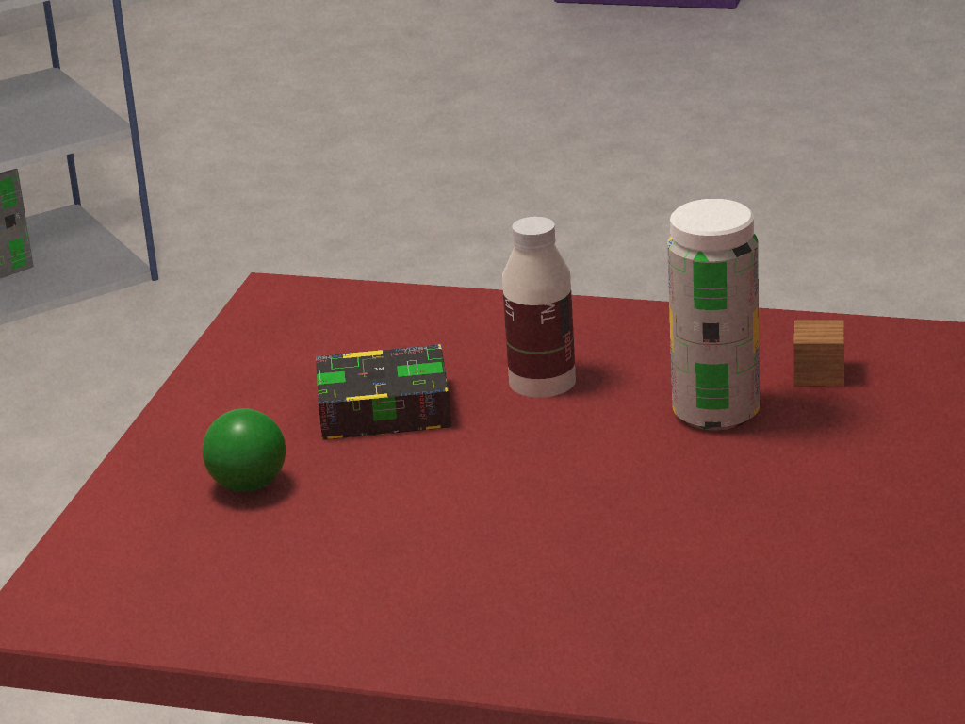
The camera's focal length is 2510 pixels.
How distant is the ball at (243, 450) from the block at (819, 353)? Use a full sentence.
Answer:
The straight-line distance between the block at (819, 353) and the ball at (243, 450) is 0.42 m.
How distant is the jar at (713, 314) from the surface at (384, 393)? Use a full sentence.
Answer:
The straight-line distance between the surface at (384, 393) and the jar at (713, 314) is 0.24 m.
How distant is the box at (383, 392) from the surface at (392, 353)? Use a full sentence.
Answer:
The straight-line distance between the surface at (392, 353) and the box at (383, 392) is 0.06 m.
